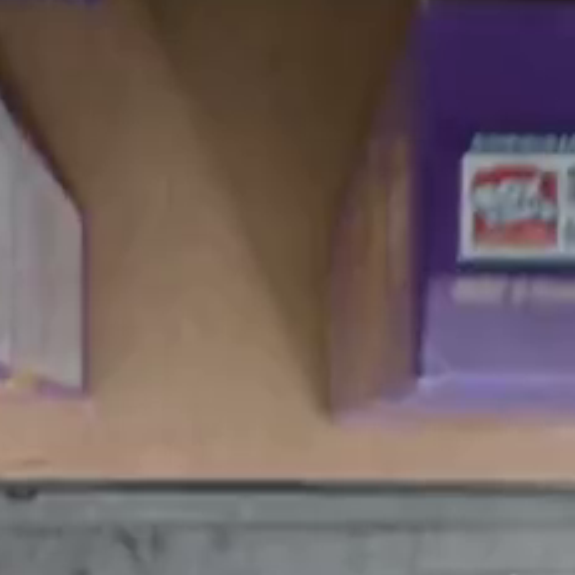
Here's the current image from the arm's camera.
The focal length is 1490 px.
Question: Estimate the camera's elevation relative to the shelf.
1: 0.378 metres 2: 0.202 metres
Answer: 1

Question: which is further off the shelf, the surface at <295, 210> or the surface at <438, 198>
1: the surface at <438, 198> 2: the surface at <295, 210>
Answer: 1

